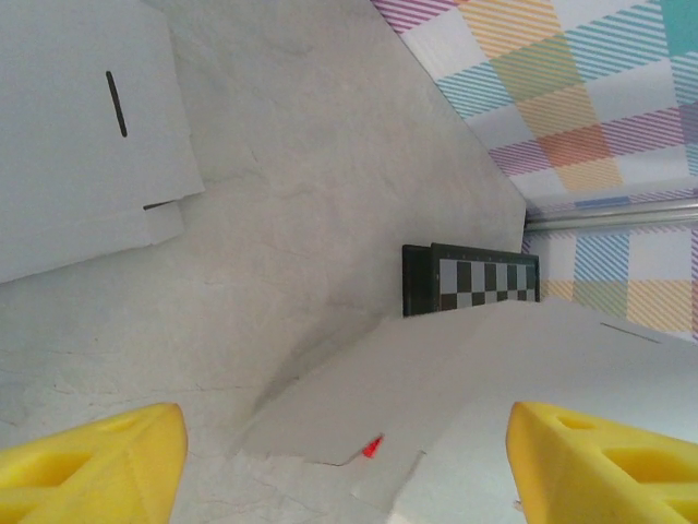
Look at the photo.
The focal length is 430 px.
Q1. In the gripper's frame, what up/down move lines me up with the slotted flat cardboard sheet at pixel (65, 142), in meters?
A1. up by 0.028

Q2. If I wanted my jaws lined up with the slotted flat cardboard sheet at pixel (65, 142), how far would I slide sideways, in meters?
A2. left by 0.159

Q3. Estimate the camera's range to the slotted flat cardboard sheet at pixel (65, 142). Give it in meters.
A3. 0.243

